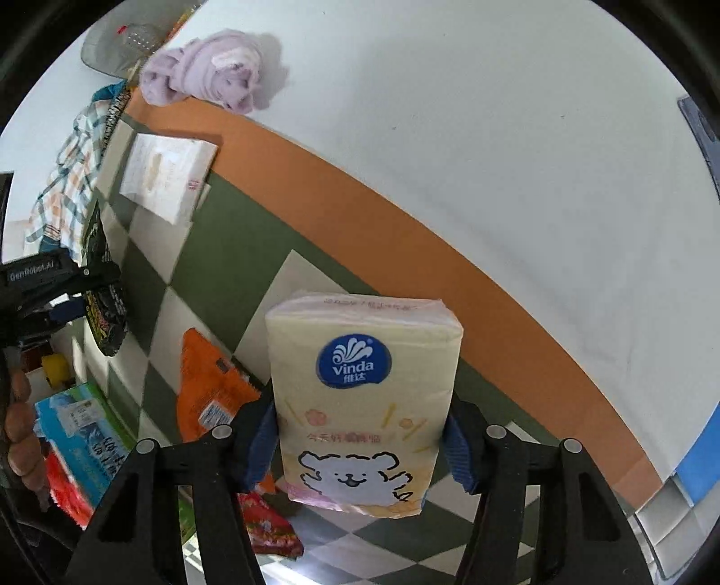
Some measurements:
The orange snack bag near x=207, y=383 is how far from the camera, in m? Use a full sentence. In this image, the depth of the orange snack bag near x=207, y=383 is roughly 0.107 meters.
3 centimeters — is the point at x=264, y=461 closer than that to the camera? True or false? False.
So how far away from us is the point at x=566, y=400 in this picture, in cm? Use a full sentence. The estimated depth of the point at x=566, y=400 from the camera is 10.3 centimeters.
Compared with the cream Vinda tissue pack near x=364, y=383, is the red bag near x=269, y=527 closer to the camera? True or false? False.
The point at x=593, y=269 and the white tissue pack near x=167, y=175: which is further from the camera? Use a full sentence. Of the point at x=593, y=269 and the white tissue pack near x=167, y=175, the one sitting further away is the white tissue pack near x=167, y=175.
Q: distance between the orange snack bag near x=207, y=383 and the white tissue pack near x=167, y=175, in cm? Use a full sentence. The distance of the orange snack bag near x=207, y=383 from the white tissue pack near x=167, y=175 is about 12.6 centimeters.
